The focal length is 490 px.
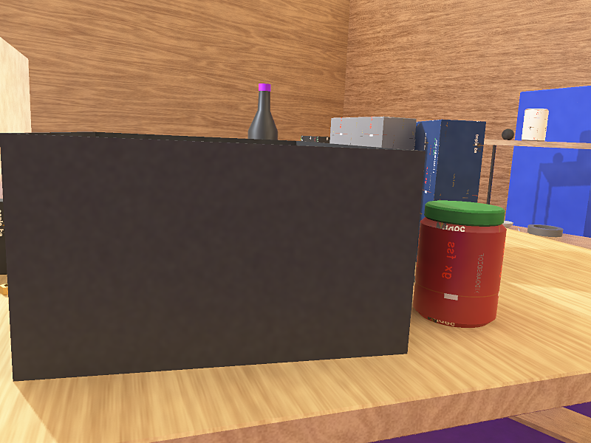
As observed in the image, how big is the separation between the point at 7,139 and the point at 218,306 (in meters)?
0.180

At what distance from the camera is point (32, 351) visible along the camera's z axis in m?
0.343

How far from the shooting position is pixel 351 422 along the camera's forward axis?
1.089 feet

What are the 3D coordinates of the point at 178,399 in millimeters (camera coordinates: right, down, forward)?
(-78, 119, 331)

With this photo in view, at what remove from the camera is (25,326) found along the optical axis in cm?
33.9

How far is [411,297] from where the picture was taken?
40.9 cm

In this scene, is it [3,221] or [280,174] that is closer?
[280,174]

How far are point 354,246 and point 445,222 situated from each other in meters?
0.132

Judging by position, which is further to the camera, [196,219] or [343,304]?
[343,304]

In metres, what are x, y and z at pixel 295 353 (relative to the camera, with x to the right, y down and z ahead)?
(0.000, 0.105, 0.392)

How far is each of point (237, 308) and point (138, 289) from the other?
0.241ft

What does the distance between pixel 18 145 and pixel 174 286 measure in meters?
0.138

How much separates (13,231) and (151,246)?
0.290ft

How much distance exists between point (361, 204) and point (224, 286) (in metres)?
0.122

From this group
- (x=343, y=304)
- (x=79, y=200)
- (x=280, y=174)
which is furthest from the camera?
(x=343, y=304)

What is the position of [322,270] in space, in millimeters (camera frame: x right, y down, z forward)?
(21, 38, 386)

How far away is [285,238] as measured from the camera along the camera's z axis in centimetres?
37.4

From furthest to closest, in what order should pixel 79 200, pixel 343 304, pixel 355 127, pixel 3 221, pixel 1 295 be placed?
pixel 355 127
pixel 3 221
pixel 1 295
pixel 343 304
pixel 79 200

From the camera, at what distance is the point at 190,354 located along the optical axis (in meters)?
0.371

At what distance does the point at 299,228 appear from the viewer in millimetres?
375

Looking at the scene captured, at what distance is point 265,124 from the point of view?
1216mm

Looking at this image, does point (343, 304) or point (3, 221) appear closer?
point (343, 304)

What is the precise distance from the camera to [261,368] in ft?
1.248
